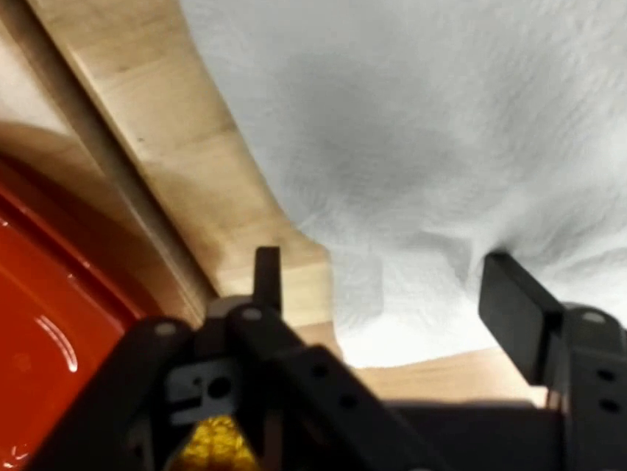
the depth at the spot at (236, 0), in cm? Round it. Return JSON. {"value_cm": 13}
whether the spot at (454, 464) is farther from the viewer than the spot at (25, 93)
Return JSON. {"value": false}
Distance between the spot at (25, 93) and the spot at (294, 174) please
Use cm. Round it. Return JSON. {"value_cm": 8}
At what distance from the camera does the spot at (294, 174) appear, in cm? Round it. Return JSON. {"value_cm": 16}
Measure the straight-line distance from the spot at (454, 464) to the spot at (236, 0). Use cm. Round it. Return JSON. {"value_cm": 11}
